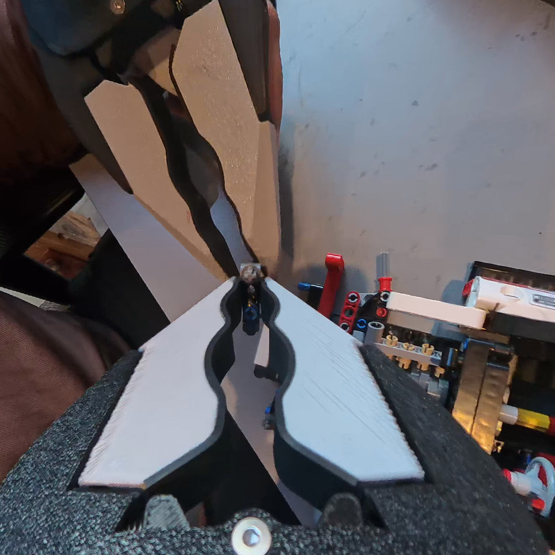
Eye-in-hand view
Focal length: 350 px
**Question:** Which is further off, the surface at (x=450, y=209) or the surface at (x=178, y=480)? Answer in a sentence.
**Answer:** The surface at (x=450, y=209) lies farther out.

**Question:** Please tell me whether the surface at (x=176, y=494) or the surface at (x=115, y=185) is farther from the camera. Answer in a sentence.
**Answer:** The surface at (x=115, y=185) is further.

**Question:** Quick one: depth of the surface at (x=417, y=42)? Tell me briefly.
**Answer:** Estimated at 23.8 cm.

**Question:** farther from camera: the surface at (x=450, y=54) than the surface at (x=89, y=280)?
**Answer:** No.

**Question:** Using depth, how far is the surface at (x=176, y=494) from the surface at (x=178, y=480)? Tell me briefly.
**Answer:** Close to 0.4 cm.

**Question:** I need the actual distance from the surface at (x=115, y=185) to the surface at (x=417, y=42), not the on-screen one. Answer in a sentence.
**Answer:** It comes to 23.4 cm.

